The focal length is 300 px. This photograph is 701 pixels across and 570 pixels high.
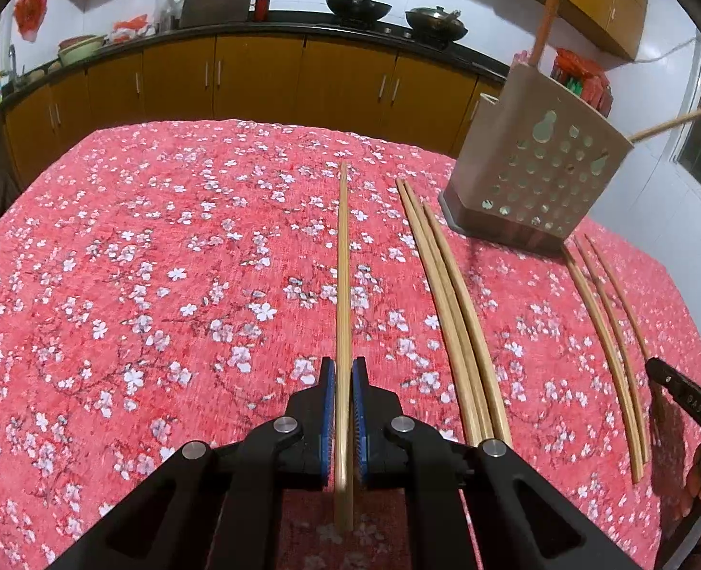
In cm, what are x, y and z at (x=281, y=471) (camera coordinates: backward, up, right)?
(-6.2, -4.6, -1.7)

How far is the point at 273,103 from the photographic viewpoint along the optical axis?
3.599 ft

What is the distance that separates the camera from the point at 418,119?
118.5 cm

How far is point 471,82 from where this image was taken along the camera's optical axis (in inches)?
40.32

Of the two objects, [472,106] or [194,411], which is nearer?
[194,411]

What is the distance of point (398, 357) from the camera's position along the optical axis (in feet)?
0.467

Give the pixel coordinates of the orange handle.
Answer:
(545, 24)

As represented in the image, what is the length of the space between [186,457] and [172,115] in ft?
5.025

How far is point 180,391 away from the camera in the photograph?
0.108m

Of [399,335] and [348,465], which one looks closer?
[348,465]

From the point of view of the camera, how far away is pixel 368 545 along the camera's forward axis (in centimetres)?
8.2

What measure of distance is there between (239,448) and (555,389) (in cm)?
17.9

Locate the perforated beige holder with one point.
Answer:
[536,172]

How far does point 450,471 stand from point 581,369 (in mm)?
177

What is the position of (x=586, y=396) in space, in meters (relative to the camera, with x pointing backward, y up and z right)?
(-0.145, -0.075, 0.163)

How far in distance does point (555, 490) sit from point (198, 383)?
135 mm

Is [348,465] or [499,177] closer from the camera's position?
[348,465]

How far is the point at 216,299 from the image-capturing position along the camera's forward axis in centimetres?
14.2

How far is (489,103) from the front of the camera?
0.168m
